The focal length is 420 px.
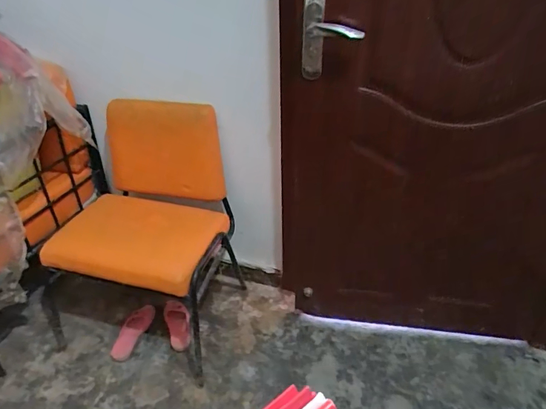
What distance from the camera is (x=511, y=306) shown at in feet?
4.435

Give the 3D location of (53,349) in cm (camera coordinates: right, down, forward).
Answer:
(-78.1, 51.7, 148.1)

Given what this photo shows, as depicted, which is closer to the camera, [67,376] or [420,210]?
[420,210]

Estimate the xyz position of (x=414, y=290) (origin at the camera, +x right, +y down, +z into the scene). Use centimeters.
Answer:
(47.4, 29.0, 139.2)

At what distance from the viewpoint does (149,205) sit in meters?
1.392

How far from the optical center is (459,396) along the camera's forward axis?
1247mm

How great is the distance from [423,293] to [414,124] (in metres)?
0.617

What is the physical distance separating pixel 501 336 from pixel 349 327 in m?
0.510

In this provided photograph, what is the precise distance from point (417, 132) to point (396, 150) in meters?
0.086

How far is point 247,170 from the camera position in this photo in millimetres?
1548

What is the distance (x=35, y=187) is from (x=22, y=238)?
0.708 feet

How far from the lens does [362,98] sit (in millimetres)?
1026

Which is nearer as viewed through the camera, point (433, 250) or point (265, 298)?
point (433, 250)

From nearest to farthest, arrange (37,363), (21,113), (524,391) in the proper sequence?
(21,113)
(524,391)
(37,363)

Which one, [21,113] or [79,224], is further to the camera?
[79,224]

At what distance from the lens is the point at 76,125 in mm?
1355

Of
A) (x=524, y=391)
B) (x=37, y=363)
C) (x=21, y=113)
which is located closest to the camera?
(x=21, y=113)

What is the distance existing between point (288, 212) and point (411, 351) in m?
0.623

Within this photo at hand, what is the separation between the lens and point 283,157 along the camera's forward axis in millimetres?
1353

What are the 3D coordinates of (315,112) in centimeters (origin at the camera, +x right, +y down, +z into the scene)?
(11.7, -25.2, 113.5)

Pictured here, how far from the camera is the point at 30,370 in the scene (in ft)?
4.644

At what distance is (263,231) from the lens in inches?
62.57

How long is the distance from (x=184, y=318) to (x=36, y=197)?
0.670m
